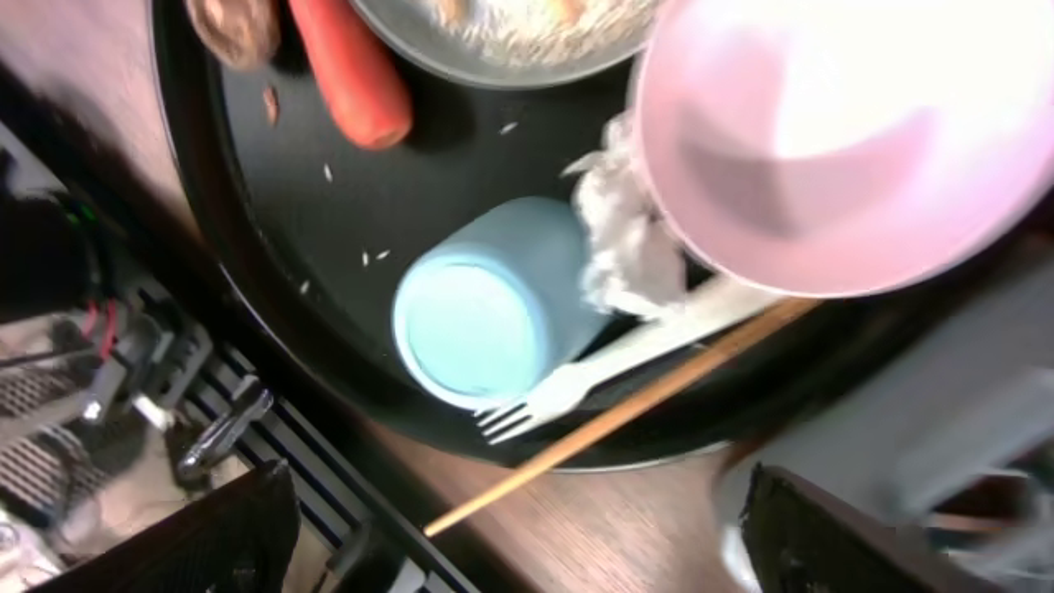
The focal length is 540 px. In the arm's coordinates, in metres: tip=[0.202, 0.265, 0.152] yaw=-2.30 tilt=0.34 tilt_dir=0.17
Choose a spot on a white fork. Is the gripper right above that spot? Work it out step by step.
White fork: at (649, 341)
Going straight down, the gripper lands at: (605, 321)
Offset right in the picture ≈ 0.015 m
Offset up in the picture ≈ -0.014 m
Picture right, in the arm's axes = (cos(yaw), sin(yaw)) = (cos(-2.30), sin(-2.30)) = (-0.666, -0.746)
Picture up, in the arm's axes = (-sin(yaw), cos(yaw)) = (0.746, -0.666)
Move = offset right × picture right + offset up × picture up = 0.015 × (-0.666, -0.746) + (-0.014) × (0.746, -0.666) = (-0.020, -0.002) m
Goal = tip + move = (0.202, 0.265) + (-0.020, -0.002) = (0.182, 0.263) m
Length of the move = √((-0.020)² + (-0.002)²) = 0.02010 m
Lined up (within 0.02 m)? 0.02010 ≥ 0.02, so no
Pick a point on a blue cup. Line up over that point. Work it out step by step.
Blue cup: at (478, 322)
Going straight down, the gripper lands at: (605, 321)
Offset right in the picture ≈ -0.034 m
Offset up in the picture ≈ 0.010 m
Picture right, in the arm's axes = (cos(yaw), sin(yaw)) = (cos(-2.30), sin(-2.30)) = (-0.666, -0.746)
Picture up, in the arm's axes = (-sin(yaw), cos(yaw)) = (0.746, -0.666)
Move = offset right × picture right + offset up × picture up = -0.034 × (-0.666, -0.746) + 0.010 × (0.746, -0.666) = (0.030, 0.019) m
Goal = tip + move = (0.202, 0.265) + (0.030, 0.019) = (0.232, 0.284) m
Length of the move = √(0.030² + 0.019²) = 0.036 m
Lined up before the move (within 0.02 m)? 0.036 ≥ 0.02, so no
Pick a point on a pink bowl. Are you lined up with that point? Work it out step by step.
Pink bowl: at (840, 140)
Going straight down, the gripper lands at: (605, 321)
Offset right in the picture ≈ 0.081 m
Offset up in the picture ≈ 0.068 m
Picture right, in the arm's axes = (cos(yaw), sin(yaw)) = (cos(-2.30), sin(-2.30)) = (-0.666, -0.746)
Picture up, in the arm's axes = (-sin(yaw), cos(yaw)) = (0.746, -0.666)
Move = offset right × picture right + offset up × picture up = 0.081 × (-0.666, -0.746) + 0.068 × (0.746, -0.666) = (-0.003, -0.106) m
Goal = tip + move = (0.202, 0.265) + (-0.003, -0.106) = (0.199, 0.159) m
Length of the move = √((-0.003)² + (-0.106)²) = 0.106 m
Lined up (within 0.02 m)? 0.106 ≥ 0.02, so no
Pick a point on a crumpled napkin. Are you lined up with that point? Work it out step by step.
Crumpled napkin: at (634, 247)
Going straight down, the gripper lands at: (605, 321)
Offset right in the picture ≈ 0.010 m
Offset up in the picture ≈ 0.031 m
Picture right, in the arm's axes = (cos(yaw), sin(yaw)) = (cos(-2.30), sin(-2.30)) = (-0.666, -0.746)
Picture up, in the arm's axes = (-sin(yaw), cos(yaw)) = (0.746, -0.666)
Move = offset right × picture right + offset up × picture up = 0.010 × (-0.666, -0.746) + 0.031 × (0.746, -0.666) = (0.016, -0.028) m
Goal = tip + move = (0.202, 0.265) + (0.016, -0.028) = (0.218, 0.237) m
Length of the move = √(0.016² + (-0.028)²) = 0.032 m
Lined up (within 0.02 m)? 0.032 ≥ 0.02, so no
